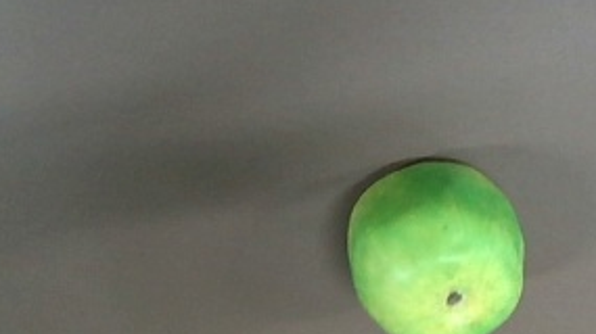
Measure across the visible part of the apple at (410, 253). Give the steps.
Actual span ≈ 7.8 cm
Edge pixels: (348, 253), (525, 253)
Span in pixels = 525 - 348 = 177 px
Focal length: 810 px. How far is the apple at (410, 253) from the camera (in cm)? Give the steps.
Distance from the camera = focal length × actual span / span in pixels = 810 × 7.8 / 177 = 35.7 cm
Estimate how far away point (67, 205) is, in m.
0.394
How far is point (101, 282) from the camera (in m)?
0.416
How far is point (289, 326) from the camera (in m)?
0.431
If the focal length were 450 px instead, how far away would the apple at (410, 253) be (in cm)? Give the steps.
Distance from the camera = focal length × actual span / span in pixels = 450 × 7.8 / 177 = 19.8 cm
